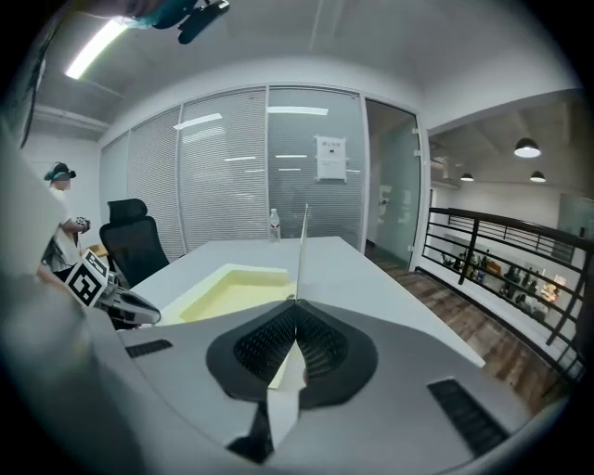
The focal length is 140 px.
the spot at <214, 141> z-depth:
4.0 feet
farther target (the spot at <200, 181>, the spot at <378, 224>):
the spot at <378, 224>
nearest to cam (the spot at <211, 277>|the spot at <307, 202>):
the spot at <211, 277>
depth reading for the spot at <417, 273>:
5.5 feet
distance camera to the spot at <417, 240>:
5.4 feet
